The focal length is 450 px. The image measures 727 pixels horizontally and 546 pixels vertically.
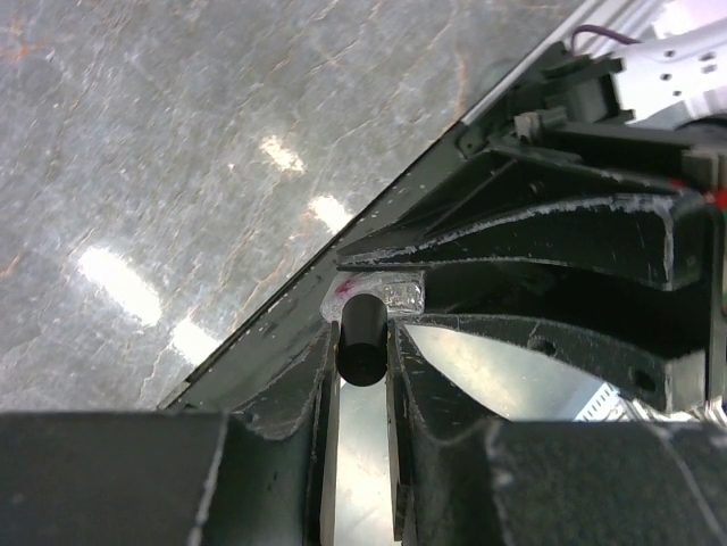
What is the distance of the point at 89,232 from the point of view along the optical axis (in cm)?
39.9

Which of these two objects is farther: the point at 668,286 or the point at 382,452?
the point at 382,452

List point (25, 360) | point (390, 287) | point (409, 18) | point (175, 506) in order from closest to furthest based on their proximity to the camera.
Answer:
point (175, 506)
point (390, 287)
point (25, 360)
point (409, 18)

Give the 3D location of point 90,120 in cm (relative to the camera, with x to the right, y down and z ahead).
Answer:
(-24.5, -13.5, 38.5)

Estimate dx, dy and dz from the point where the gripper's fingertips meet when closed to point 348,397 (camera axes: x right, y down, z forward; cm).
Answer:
(-2.4, 12.7, 37.9)

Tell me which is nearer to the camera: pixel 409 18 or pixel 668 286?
pixel 668 286

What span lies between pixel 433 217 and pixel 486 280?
1.29 inches

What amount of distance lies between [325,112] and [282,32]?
0.084 metres

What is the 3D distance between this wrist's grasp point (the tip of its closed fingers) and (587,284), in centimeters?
7.9

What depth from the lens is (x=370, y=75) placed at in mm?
475

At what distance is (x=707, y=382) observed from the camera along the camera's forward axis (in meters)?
0.121

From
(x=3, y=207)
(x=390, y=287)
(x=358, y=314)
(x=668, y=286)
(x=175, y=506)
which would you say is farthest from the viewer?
(x=3, y=207)

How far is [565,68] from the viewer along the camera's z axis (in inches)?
17.18

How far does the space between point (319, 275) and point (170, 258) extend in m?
0.151

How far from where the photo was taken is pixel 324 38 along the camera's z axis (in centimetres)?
45.0

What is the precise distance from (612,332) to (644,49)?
14.78 inches

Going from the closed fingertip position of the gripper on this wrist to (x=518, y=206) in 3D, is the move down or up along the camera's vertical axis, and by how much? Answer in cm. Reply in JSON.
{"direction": "up", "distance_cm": 4.4}

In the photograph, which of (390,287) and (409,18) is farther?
(409,18)

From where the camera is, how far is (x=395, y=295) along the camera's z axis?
0.539ft

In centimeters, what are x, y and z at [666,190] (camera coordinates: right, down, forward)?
(7.1, -2.0, 10.5)

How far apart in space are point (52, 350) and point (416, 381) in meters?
0.434

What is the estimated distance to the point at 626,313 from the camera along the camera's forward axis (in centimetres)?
13.7

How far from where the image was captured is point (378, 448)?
0.556 m

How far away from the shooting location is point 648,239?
106 mm

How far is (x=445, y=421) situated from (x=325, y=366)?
0.127 ft

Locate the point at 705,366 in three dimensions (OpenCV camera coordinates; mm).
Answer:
(91, 25, 119)

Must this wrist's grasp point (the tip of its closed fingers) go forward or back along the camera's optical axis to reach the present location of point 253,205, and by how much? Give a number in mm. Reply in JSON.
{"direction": "forward", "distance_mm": 301}
